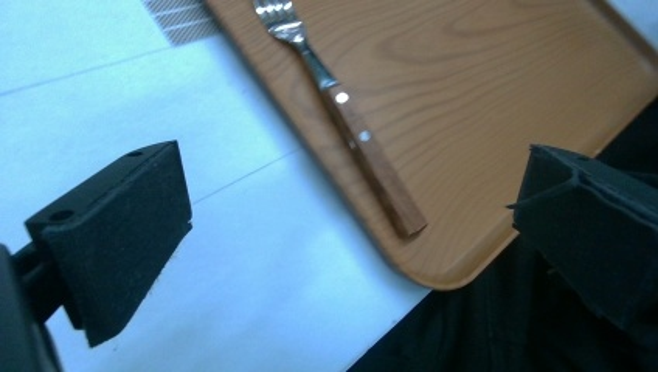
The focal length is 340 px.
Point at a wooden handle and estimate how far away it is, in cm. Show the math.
Pixel: (402, 213)
Edge pixels: (329, 89), (416, 234)
Size in the image = sqrt((416 - 329)^2 + (234 - 89)^2) = 169 px
Actual size: about 10.3 cm
Depth = focal length * actual size / size in the image = 340 * 10.3 / 169 = 20.7 cm
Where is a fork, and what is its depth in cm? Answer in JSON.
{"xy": [280, 22], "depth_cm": 22.2}
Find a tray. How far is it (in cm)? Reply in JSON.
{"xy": [480, 78], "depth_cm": 25.8}
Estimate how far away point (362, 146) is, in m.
0.202
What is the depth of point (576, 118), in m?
0.274
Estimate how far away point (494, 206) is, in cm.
21.5
